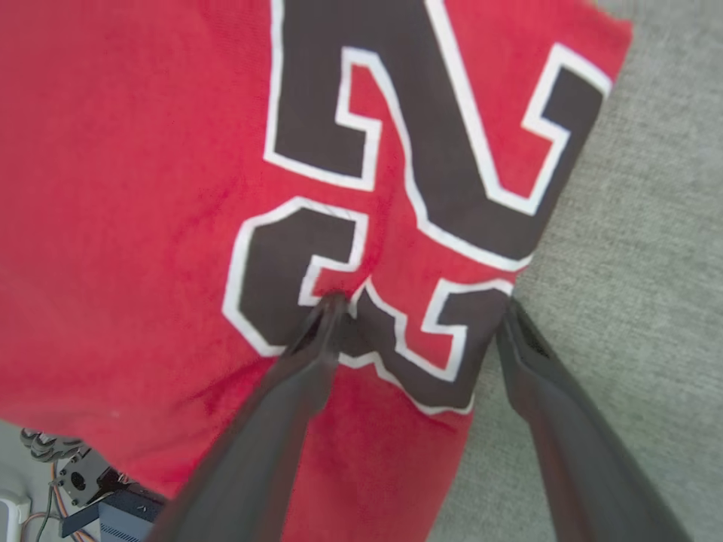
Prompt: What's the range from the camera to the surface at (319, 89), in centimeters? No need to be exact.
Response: 9 cm.

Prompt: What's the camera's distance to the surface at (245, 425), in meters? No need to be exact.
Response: 0.07 m.

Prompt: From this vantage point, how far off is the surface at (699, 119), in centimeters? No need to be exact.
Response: 7 cm.

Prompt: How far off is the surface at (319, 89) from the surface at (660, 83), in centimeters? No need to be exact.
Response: 8 cm.

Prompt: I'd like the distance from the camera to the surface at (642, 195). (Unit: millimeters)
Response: 77 mm.

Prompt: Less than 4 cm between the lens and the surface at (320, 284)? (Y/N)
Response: N.

